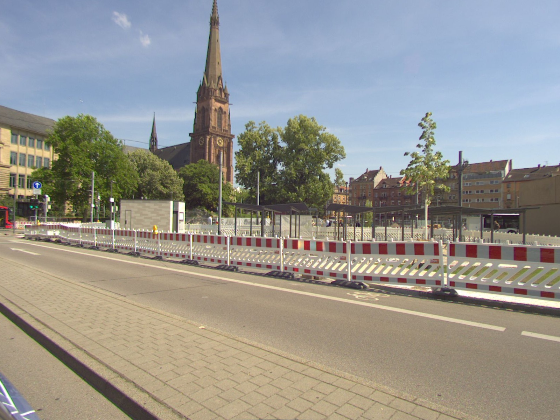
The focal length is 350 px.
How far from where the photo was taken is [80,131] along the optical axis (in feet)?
207

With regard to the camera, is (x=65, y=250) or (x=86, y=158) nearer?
(x=65, y=250)

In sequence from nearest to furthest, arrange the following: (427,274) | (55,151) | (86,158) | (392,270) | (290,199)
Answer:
1. (427,274)
2. (392,270)
3. (290,199)
4. (86,158)
5. (55,151)

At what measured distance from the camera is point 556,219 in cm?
2207

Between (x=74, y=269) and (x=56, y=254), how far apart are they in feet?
19.7

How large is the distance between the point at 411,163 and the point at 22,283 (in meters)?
12.8

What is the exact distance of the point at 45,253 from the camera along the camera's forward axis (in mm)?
15584

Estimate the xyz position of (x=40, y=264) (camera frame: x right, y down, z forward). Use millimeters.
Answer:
(-7882, 1728, 11438)

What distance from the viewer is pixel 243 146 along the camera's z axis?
63.0m

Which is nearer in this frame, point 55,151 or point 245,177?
point 245,177

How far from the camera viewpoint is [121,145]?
69.0 metres

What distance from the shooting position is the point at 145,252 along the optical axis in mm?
14878

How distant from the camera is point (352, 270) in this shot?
10930mm

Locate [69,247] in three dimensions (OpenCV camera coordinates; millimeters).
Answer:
(-12007, 2083, 19795)

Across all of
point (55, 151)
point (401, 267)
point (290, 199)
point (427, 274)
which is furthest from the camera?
point (55, 151)

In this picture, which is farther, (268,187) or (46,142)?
(46,142)

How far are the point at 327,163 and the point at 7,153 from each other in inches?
2496

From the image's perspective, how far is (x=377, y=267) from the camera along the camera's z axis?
41.3 feet

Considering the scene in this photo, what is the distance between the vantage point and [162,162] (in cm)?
7909

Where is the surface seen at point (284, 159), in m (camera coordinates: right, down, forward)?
(0.73, -8.74, 61.59)

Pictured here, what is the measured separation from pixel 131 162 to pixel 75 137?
15.0 m

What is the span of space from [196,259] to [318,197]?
4904cm

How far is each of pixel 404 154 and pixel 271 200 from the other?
48943 mm
